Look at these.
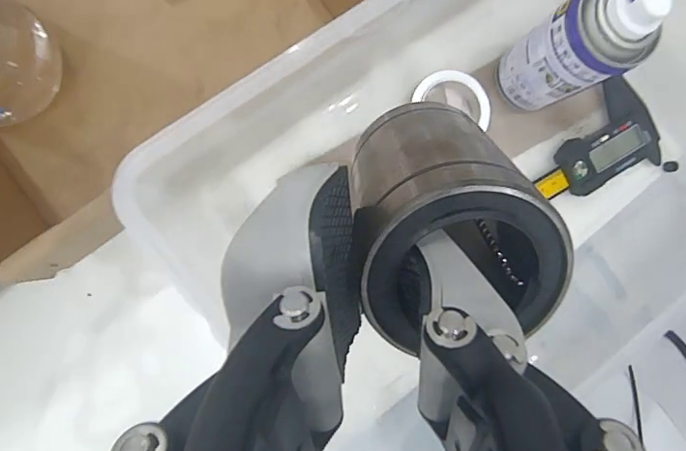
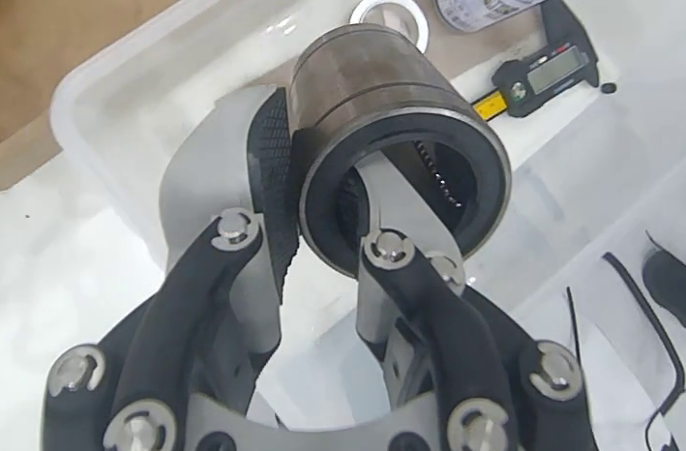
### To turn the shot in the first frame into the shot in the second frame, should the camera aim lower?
Yes.

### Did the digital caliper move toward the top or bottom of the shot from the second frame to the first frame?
Bottom.

